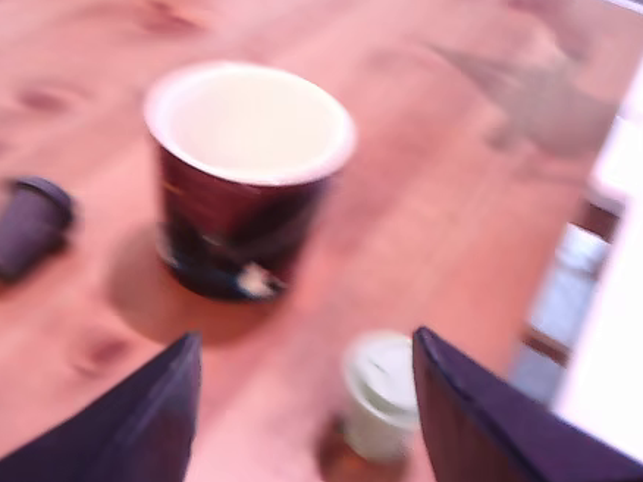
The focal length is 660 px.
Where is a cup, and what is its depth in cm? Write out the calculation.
Position in the image: (254, 140)
Endpoints: (249, 65), (249, 299)
Apparent span = 299 - 65 = 234 px
Physical span ≈ 10.5 cm
Distance from the camera = focal length × physical span / apparent span = 660 × 10.5 / 234 = 29.6 cm
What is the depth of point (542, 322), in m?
0.33
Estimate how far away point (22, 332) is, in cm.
27.1
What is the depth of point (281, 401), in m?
0.26
